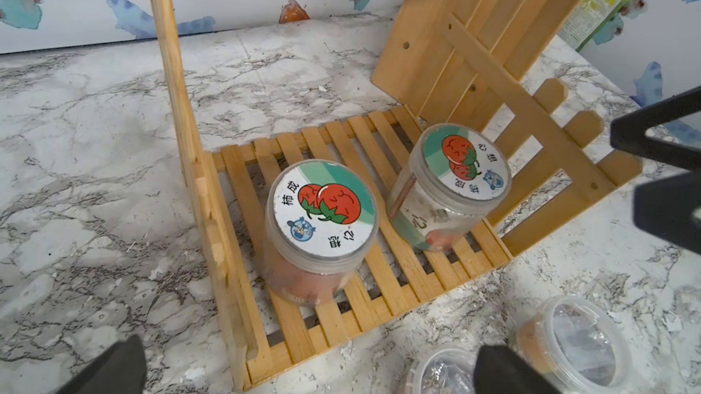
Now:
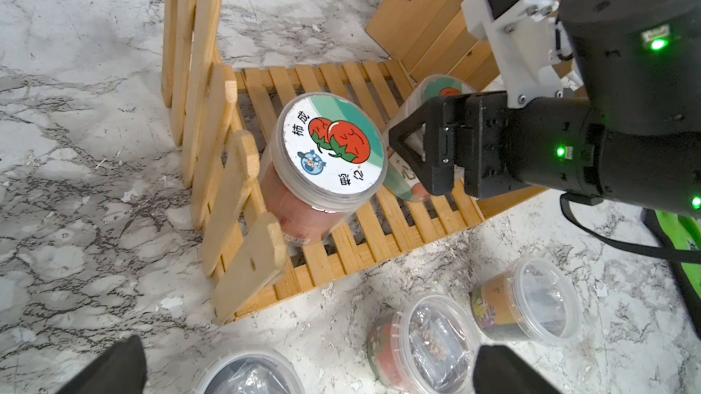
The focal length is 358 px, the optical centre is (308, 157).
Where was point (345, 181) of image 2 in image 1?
[335, 243]
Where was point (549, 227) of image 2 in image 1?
[596, 255]
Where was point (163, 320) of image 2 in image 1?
[188, 391]
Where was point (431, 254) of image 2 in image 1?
[458, 300]
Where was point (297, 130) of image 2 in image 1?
[287, 200]
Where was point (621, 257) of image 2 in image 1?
[695, 282]
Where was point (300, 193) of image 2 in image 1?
[294, 260]
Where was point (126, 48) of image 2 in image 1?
[152, 139]
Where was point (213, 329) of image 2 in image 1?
out of view
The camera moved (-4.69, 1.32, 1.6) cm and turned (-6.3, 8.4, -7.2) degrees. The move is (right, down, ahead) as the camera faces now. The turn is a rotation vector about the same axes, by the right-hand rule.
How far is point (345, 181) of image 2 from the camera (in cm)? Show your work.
In image 1: (335, 243)
Lens distortion: small
Without the rotation = (335, 243) rotated by (6.3, -8.4, 7.2) degrees = (274, 202)
Shift in x = 274 - 345 = -71 px
Pixels from centre = 274 - 308 = -34 px
Depth = (focal length × move right - pixels from centre × move ahead) / shift = (358 × (-4.69) - (-34) × 1.6) / (-71) = (-1679.02 - (-54.4)) / (-71) = -1624.62 / (-71) = 22.9 cm
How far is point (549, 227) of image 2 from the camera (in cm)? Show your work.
In image 1: (596, 255)
Lens distortion: small, but non-square pixels can throw off triangulation
Depth ≈ 44.3 cm
